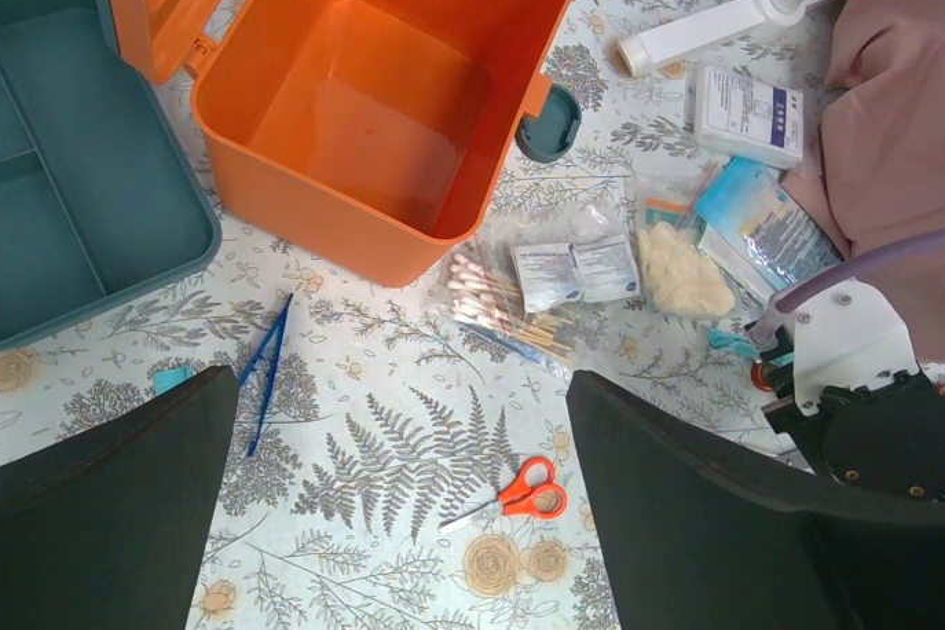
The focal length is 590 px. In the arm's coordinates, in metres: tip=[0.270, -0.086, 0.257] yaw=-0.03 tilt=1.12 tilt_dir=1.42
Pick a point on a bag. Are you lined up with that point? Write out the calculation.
Bag: at (680, 273)
Where the gripper would land if it went straight down: (317, 421)
Error right in the image ≈ 0.277 m
Error up in the image ≈ 0.117 m
Image right, in the arm's axes = (cos(yaw), sin(yaw)) = (cos(-0.03), sin(-0.03)) = (1.000, -0.030)
Image up, in the arm's axes = (-sin(yaw), cos(yaw)) = (0.030, 1.000)
Move = error right * image right + error up * image up = 0.277 * (1.000, -0.030) + 0.117 * (0.030, 1.000) = (0.281, 0.109) m
Goal = tip + move = (0.270, -0.086) + (0.281, 0.109) = (0.551, 0.023) m
Distance to move = sqrt(0.281^2 + 0.109^2) = 0.301 m
Lined up (within 0.02 m)? 0.301 >= 0.02, so no
